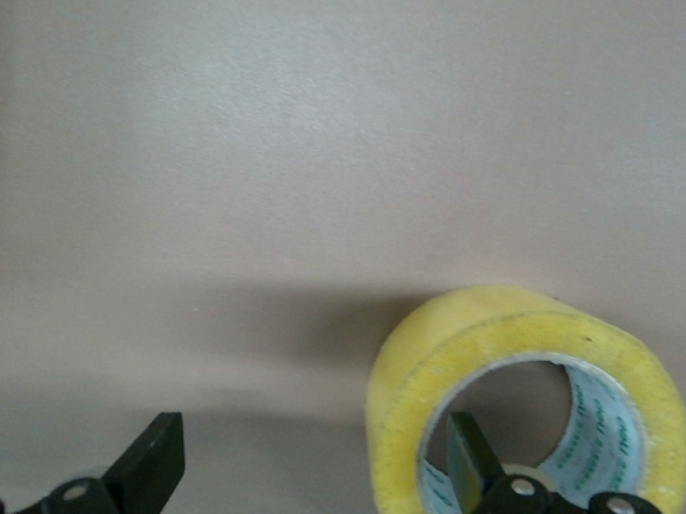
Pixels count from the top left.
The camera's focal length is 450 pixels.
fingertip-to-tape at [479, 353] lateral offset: 5.5 cm to the right
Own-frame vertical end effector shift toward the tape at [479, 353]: Up
